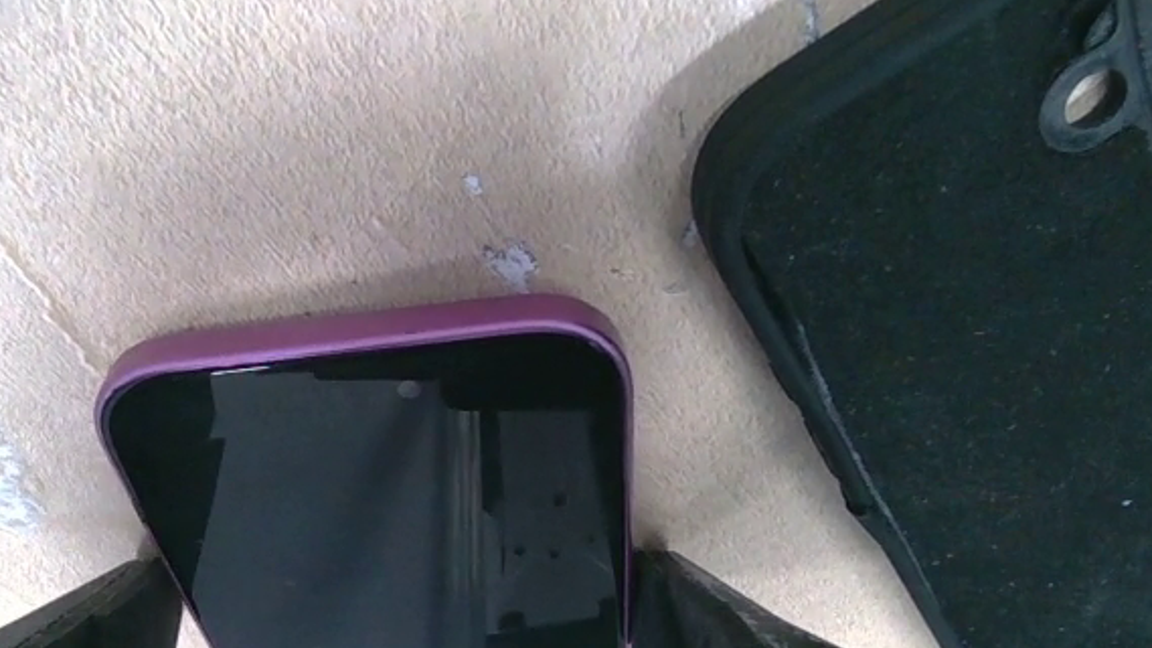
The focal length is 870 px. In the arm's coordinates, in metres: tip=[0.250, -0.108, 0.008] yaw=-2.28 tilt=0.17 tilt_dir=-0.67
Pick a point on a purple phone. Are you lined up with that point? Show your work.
Purple phone: at (389, 600)
Where the gripper would land: (404, 572)
Offset right in the picture: about -0.001 m
Offset up in the picture: about 0.003 m
Picture right, in the arm's axes = (cos(yaw), sin(yaw)) = (cos(-2.28), sin(-2.28)) = (-0.651, -0.759)
Picture up, in the arm's axes = (-sin(yaw), cos(yaw)) = (0.759, -0.651)
Move = offset right * picture right + offset up * picture up = -0.001 * (-0.651, -0.759) + 0.003 * (0.759, -0.651) = (0.003, -0.001) m
Goal = tip + move = (0.250, -0.108) + (0.003, -0.001) = (0.253, -0.109) m
Length of the move = sqrt(0.003^2 + (-0.001)^2) = 0.003 m
Lined up (within 0.02 m)? 0.003 < 0.02, so yes
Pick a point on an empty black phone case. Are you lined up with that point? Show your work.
Empty black phone case: at (997, 337)
Where the gripper would land: (404, 572)
Offset right in the picture: about 0.080 m
Offset up in the picture: about 0.051 m
Picture right, in the arm's axes = (cos(yaw), sin(yaw)) = (cos(-2.28), sin(-2.28)) = (-0.651, -0.759)
Picture up, in the arm's axes = (-sin(yaw), cos(yaw)) = (0.759, -0.651)
Move = offset right * picture right + offset up * picture up = 0.080 * (-0.651, -0.759) + 0.051 * (0.759, -0.651) = (-0.013, -0.094) m
Goal = tip + move = (0.250, -0.108) + (-0.013, -0.094) = (0.237, -0.202) m
Length of the move = sqrt((-0.013)^2 + (-0.094)^2) = 0.095 m
Lined up (within 0.02 m)? 0.095 >= 0.02, so no
